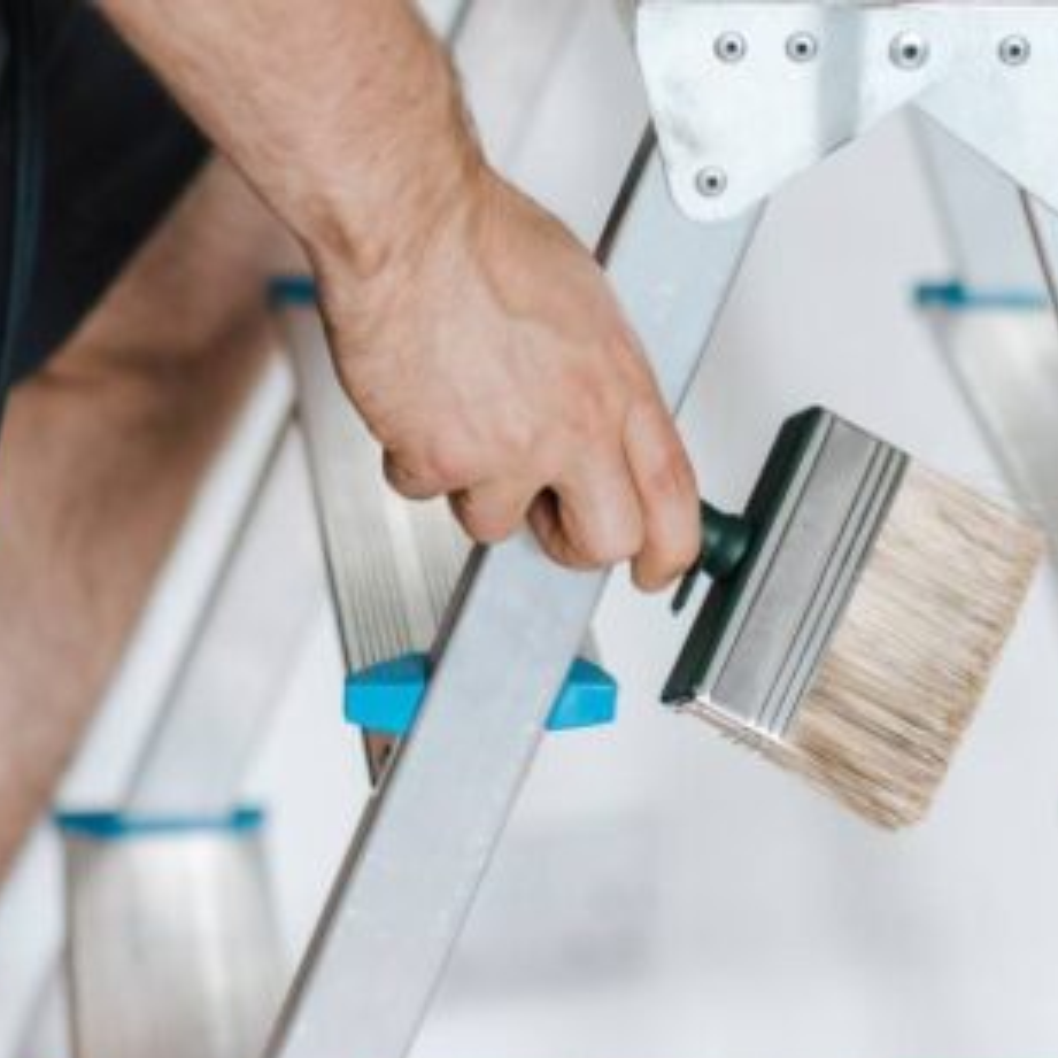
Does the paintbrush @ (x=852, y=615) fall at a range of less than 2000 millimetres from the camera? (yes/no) yes
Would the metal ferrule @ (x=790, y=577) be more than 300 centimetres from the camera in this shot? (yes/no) no
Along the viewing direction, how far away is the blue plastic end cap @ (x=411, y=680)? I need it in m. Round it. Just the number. 1.16
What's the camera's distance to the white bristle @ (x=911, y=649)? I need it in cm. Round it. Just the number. 121
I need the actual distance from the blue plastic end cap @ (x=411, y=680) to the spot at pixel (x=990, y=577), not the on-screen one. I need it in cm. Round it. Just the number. 18
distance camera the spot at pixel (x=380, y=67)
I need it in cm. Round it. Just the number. 114
